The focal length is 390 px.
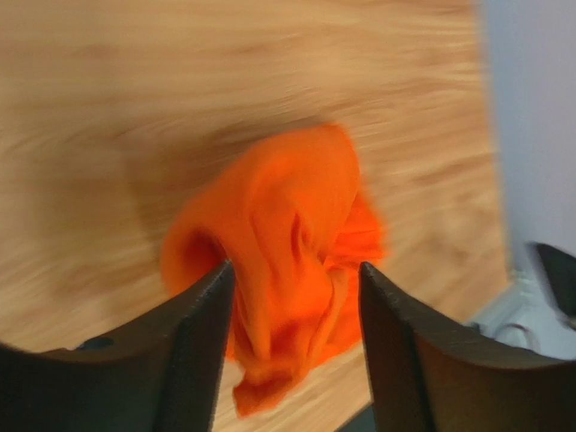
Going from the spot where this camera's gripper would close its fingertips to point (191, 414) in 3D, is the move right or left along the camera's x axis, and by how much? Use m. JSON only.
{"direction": "left", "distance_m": 0.025}

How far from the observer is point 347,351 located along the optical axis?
46.4 cm

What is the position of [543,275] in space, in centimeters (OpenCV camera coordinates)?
(26.4, 6.2, 39.2)

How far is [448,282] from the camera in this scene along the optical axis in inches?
23.04

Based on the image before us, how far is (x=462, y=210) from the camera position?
0.60 meters

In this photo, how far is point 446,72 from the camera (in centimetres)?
57.3

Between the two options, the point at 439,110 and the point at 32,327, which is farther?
the point at 439,110

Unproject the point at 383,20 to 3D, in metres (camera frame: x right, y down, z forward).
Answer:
(0.121, -0.247, 0.490)

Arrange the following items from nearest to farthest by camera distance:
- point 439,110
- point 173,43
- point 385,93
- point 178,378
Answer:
point 178,378
point 173,43
point 385,93
point 439,110

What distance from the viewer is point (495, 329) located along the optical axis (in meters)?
0.68

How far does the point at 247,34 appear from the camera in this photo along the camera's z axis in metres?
0.38

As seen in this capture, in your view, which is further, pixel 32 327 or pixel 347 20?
pixel 347 20

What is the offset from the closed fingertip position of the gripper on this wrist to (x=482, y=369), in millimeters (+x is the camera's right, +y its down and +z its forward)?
(21, -2, -103)

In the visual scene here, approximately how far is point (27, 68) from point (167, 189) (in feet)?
0.42

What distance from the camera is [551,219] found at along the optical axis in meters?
0.70

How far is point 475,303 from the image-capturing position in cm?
63.4

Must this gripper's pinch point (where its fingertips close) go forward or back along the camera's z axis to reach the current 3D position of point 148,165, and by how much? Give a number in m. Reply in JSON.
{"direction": "forward", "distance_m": 0.176}

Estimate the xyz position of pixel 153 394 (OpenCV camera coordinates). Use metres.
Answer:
(-0.022, 0.029, 0.064)

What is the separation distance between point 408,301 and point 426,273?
0.49 metres

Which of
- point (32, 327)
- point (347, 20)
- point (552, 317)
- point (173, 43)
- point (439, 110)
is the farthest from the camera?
point (552, 317)

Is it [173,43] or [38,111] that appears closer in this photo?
[38,111]

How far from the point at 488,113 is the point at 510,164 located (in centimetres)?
12.6

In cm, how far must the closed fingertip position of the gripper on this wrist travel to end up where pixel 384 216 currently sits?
36.9

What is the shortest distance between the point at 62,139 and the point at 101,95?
4.5 cm

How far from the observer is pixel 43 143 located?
28.2cm

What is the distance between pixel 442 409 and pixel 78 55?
1.090ft

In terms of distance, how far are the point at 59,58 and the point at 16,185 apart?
0.318 feet
